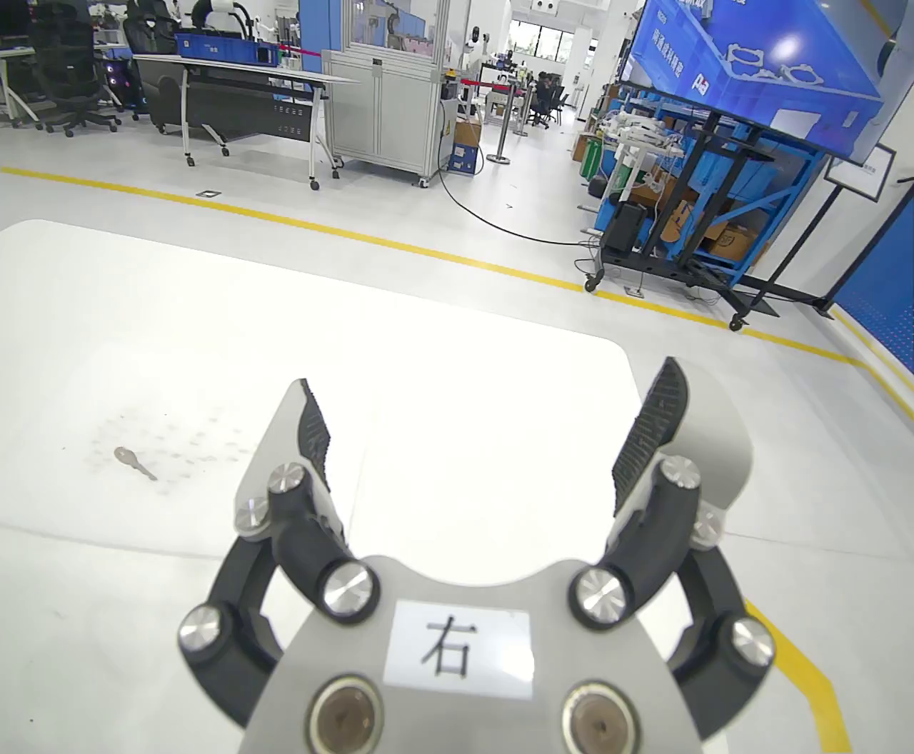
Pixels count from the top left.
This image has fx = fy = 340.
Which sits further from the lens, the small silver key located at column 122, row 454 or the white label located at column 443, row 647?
The small silver key
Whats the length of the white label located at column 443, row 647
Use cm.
2 centimeters
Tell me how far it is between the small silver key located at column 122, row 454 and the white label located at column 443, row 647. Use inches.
15 inches
